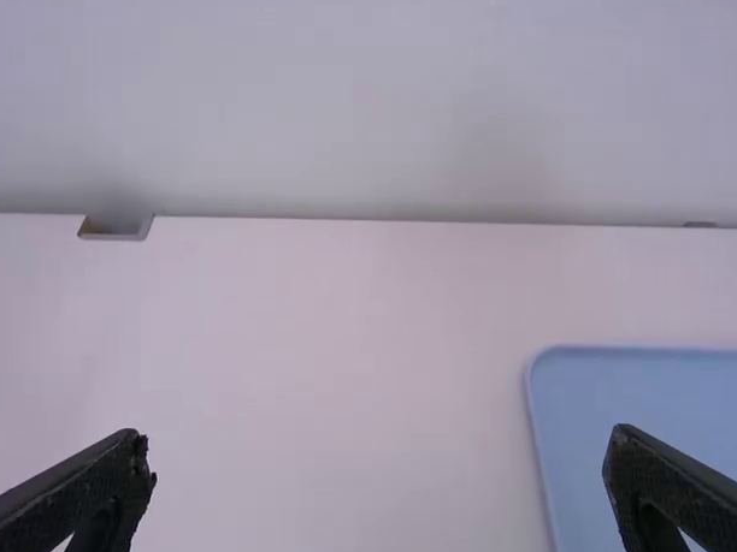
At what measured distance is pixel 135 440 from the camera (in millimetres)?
92

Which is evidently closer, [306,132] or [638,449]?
[638,449]

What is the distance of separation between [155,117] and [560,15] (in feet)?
1.059

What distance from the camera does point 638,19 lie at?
326 mm

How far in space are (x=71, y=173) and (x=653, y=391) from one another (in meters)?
0.537

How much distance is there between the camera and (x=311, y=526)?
0.294 meters

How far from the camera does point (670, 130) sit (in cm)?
39.4

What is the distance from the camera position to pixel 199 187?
0.457 m

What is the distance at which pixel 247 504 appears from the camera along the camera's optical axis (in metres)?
0.301

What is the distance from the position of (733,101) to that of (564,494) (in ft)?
1.097

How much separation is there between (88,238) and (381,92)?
0.298 m

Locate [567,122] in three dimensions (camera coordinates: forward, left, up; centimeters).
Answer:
(39.1, -16.6, 12.9)

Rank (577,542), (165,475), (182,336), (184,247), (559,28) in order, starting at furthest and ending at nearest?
(184,247) → (182,336) → (559,28) → (165,475) → (577,542)

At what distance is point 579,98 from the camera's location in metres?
0.373

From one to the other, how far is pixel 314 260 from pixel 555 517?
0.885 feet

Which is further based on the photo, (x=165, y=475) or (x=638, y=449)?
(x=165, y=475)

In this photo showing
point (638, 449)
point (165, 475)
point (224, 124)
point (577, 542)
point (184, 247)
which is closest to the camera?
point (638, 449)

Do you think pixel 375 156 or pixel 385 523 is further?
pixel 375 156

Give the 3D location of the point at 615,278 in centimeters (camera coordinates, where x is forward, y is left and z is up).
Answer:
(41.6, -22.1, -0.2)

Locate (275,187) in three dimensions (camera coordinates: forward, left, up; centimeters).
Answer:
(45.4, 8.9, 8.5)

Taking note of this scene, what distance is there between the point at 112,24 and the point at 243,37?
0.304 ft

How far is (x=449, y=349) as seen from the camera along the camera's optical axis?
0.371 metres

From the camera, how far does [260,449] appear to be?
1.057 feet
